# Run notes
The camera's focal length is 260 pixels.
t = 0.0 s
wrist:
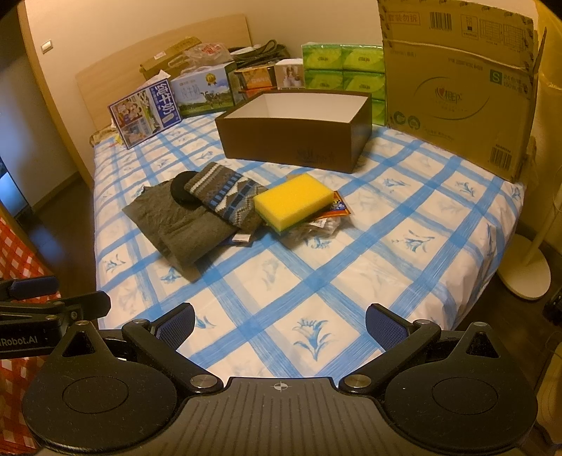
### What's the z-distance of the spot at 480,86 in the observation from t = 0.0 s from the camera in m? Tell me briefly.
Roughly 0.364 meters.

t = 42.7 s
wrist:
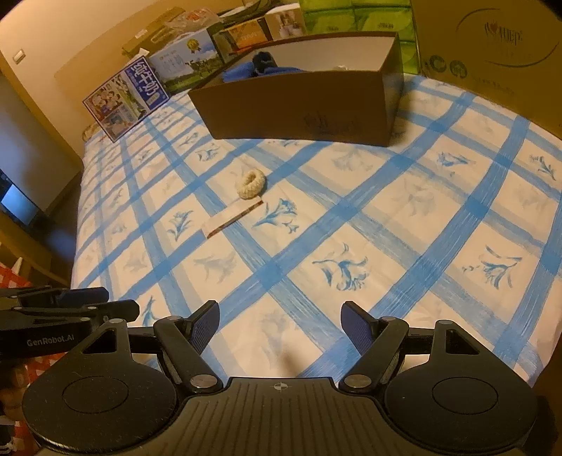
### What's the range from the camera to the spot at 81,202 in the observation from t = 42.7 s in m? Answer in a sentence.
Its depth is about 0.606 meters.

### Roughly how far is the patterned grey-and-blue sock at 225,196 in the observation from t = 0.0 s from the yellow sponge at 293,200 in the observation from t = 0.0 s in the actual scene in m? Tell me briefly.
~0.116 meters

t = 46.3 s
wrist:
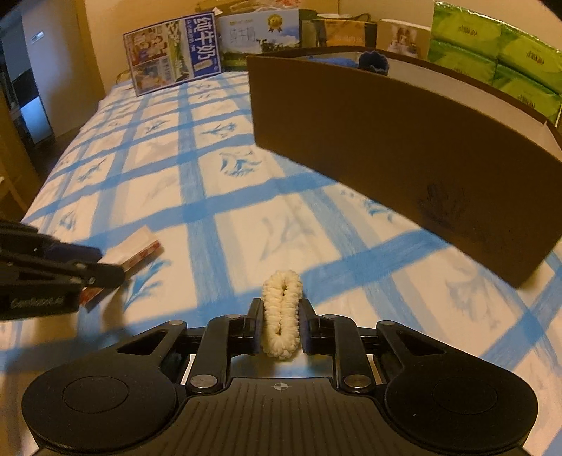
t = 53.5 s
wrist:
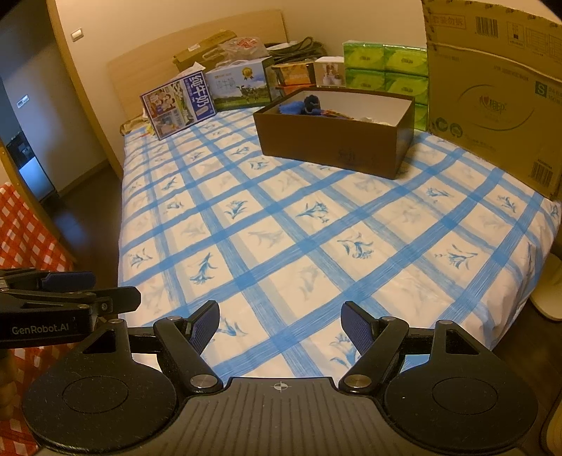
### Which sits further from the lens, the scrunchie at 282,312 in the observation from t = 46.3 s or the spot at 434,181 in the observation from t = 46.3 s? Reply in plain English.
Looks like the spot at 434,181 in the observation from t = 46.3 s.

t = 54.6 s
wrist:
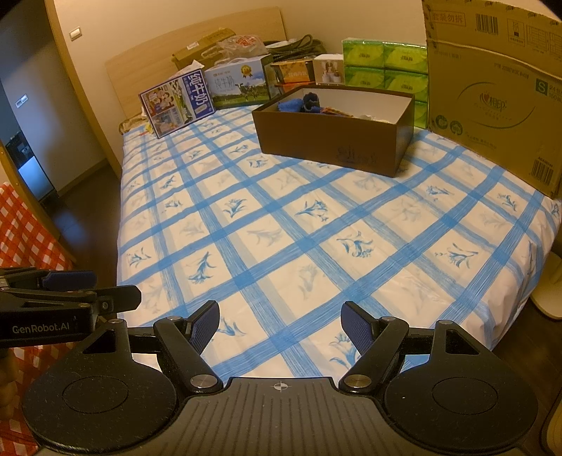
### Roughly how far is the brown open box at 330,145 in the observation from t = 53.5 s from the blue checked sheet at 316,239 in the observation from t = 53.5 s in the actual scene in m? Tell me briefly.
~0.228 meters

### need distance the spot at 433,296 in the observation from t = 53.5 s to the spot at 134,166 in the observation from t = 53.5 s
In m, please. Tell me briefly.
About 0.983 meters, straight-line.

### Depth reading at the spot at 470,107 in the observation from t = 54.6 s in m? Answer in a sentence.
The spot at 470,107 in the observation from t = 54.6 s sits about 0.443 meters away.

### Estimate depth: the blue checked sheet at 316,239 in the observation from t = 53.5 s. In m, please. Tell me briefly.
0.420 meters from the camera.

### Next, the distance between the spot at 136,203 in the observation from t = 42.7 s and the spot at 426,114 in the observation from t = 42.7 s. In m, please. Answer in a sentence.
I'd say 0.554 meters.

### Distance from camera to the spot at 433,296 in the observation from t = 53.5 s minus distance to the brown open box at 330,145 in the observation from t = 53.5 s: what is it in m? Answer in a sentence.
My estimate is -0.219 meters.

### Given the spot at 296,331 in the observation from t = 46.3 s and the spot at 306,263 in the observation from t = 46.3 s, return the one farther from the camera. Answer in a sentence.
I think the spot at 306,263 in the observation from t = 46.3 s.

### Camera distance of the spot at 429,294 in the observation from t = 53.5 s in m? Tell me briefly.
Roughly 0.308 meters.

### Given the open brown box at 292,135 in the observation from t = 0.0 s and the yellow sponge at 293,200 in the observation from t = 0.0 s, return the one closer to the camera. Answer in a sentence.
I'd say the yellow sponge.

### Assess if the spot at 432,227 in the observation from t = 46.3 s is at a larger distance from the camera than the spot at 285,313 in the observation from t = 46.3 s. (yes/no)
yes

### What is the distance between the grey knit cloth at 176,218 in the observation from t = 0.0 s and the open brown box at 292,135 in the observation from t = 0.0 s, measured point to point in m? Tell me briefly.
Somewhere around 0.297 meters.

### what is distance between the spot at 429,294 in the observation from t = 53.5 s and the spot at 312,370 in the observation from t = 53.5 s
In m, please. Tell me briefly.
Approximately 0.183 meters.

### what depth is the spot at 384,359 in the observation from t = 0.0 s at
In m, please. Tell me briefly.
0.066 meters or so.

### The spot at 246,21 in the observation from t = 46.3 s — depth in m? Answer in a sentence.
It's 0.559 meters away.

